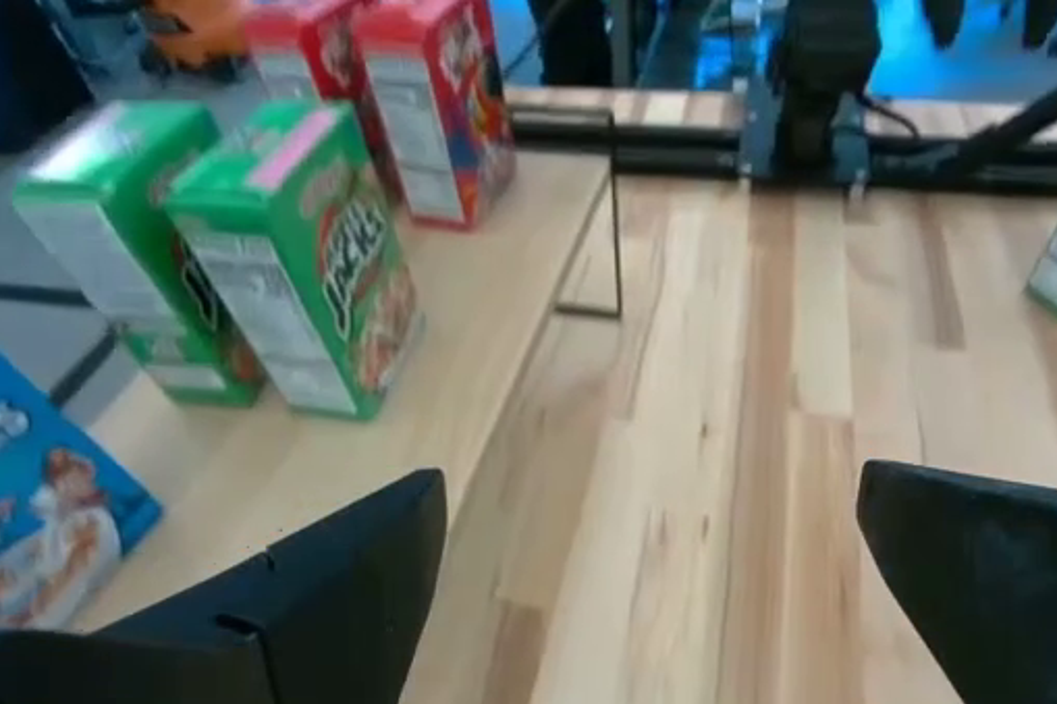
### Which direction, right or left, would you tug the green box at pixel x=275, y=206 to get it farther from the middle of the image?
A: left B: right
A

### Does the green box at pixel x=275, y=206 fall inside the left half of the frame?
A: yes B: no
A

